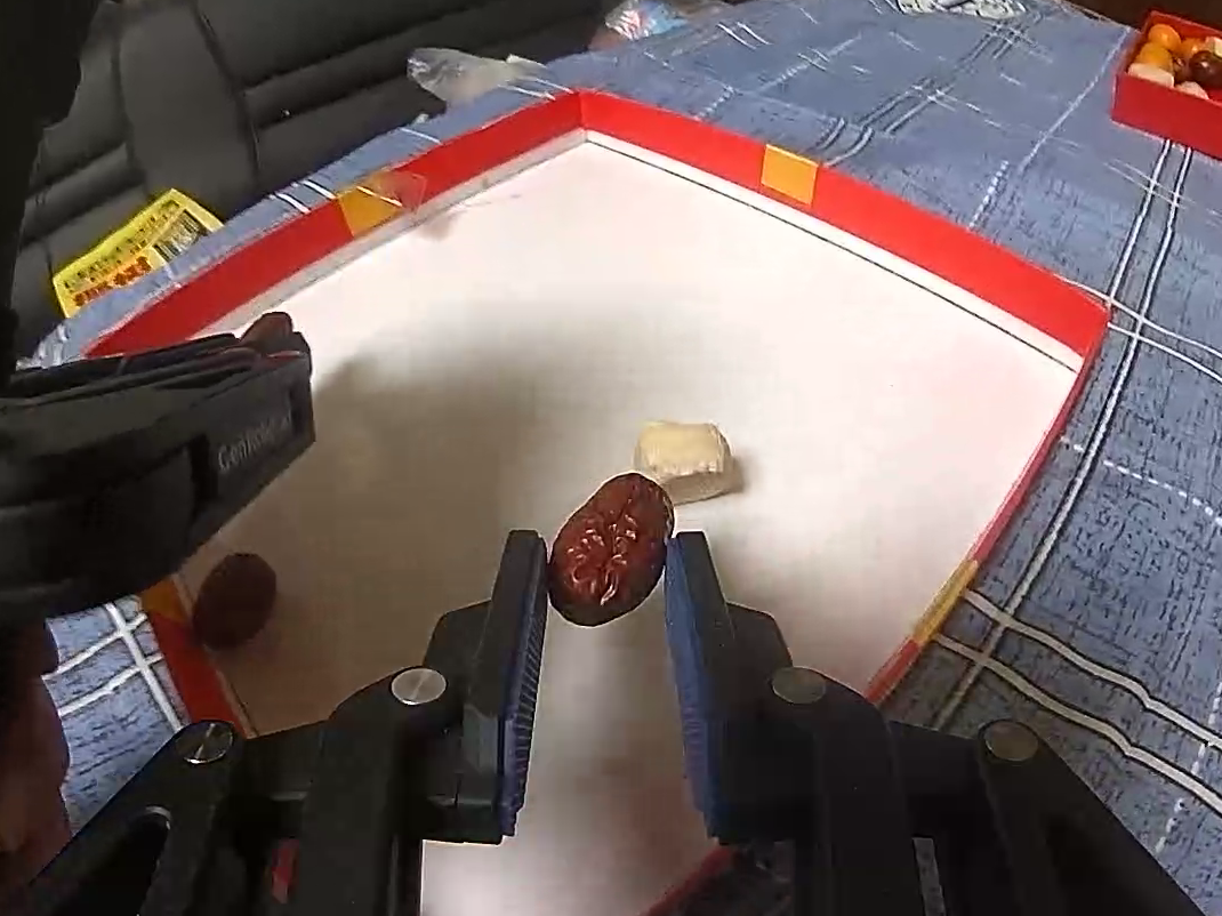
Using a camera frame where z increases straight out from the lens, is the z value of the white fruit chunk larger than that of the wrinkled red date?
yes
With one ping from a sonar on the camera, would it pick up the echo off the wrinkled red date before the one off the white fruit chunk?
yes
